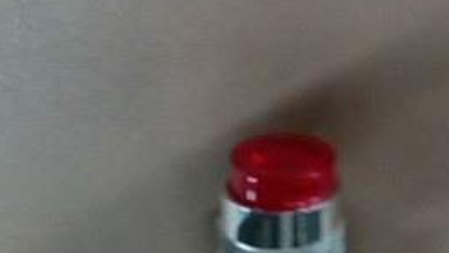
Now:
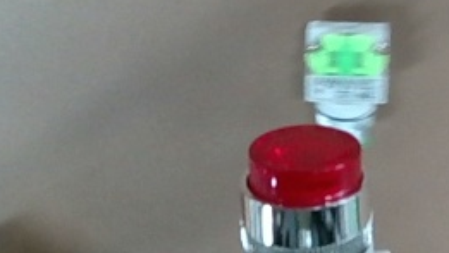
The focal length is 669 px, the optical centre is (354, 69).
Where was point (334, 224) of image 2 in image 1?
moved
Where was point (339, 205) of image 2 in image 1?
moved
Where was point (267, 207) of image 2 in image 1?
moved
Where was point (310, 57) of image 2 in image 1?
out of view
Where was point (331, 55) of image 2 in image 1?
out of view
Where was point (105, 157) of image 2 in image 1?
out of view
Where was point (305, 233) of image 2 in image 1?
moved
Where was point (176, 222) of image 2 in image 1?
out of view
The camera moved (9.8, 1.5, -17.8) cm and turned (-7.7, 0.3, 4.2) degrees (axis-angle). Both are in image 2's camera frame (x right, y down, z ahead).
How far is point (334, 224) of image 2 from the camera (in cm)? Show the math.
Match in image 1: it moved, so can't triangulate
Estimated depth: about 13.3 cm
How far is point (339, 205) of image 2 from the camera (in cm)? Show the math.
Match in image 1: it moved, so can't triangulate
Estimated depth: about 13.3 cm
